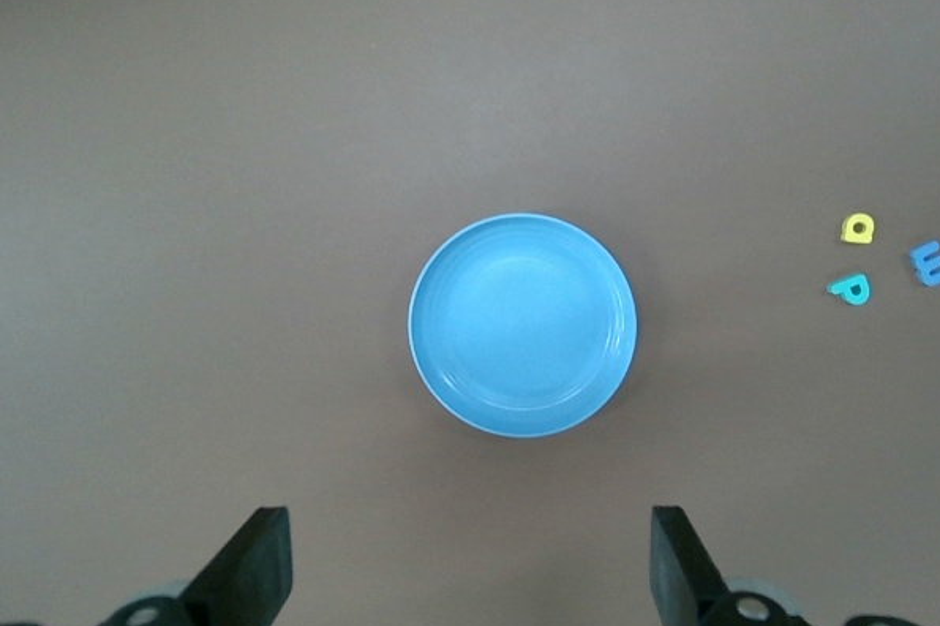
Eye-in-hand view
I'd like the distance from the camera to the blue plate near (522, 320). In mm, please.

549

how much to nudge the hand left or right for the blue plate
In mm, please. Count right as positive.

20

